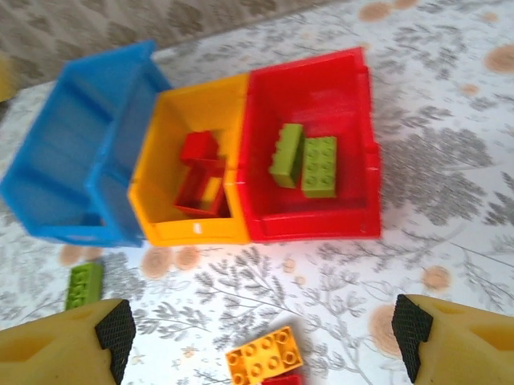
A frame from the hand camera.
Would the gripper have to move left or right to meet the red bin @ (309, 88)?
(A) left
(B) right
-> B
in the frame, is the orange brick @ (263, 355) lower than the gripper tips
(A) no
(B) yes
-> B
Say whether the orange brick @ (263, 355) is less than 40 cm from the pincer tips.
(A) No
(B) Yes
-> B
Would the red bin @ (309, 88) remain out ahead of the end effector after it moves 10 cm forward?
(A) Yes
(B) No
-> A
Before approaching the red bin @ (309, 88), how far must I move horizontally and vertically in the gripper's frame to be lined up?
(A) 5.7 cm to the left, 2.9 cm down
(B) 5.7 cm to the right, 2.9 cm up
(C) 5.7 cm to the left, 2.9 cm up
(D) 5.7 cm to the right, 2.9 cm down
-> B
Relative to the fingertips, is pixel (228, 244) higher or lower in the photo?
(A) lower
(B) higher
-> B
